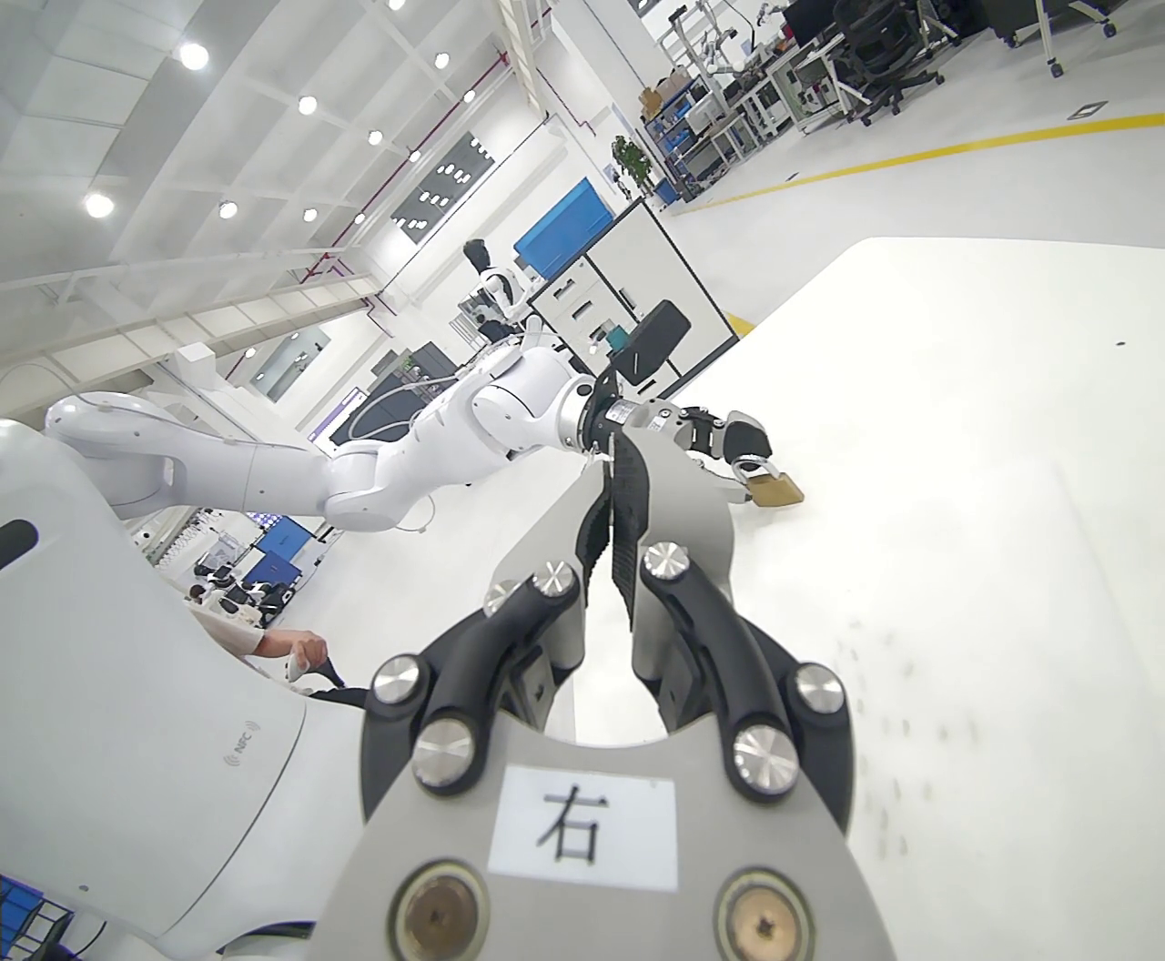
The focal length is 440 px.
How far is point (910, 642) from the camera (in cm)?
23.8
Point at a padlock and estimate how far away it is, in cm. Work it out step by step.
Position in the image: (775, 490)
Opposite edges: (743, 455), (785, 505)
Span in pixels = √((785 − 743)² + (505 − 455)²) = 65 px
Real span ≈ 5.7 cm
Distance = focal length × real span ÷ span in pixels = 440 × 5.7 ÷ 65 = 38.6 cm
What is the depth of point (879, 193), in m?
2.51
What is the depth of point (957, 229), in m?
1.74
